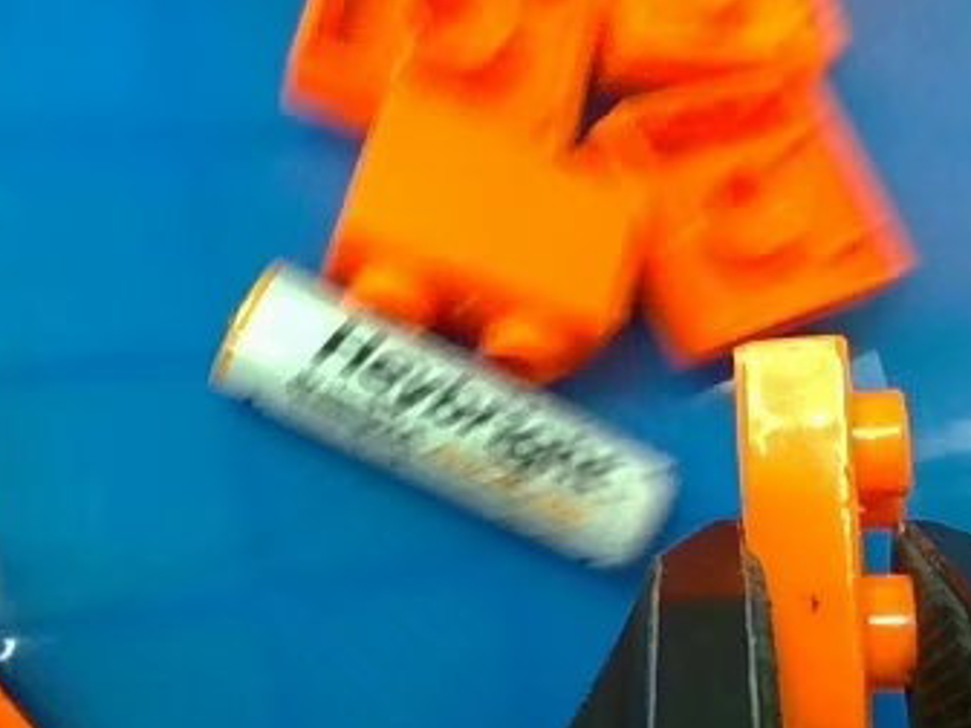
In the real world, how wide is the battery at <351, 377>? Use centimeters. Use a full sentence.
For the battery at <351, 377>, the width is 1.5cm.

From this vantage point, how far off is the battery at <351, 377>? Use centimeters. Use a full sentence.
The battery at <351, 377> lies at roughly 11.9cm from the camera.

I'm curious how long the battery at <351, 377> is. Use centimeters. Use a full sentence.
The longest measurement of the battery at <351, 377> is around 5.1cm.

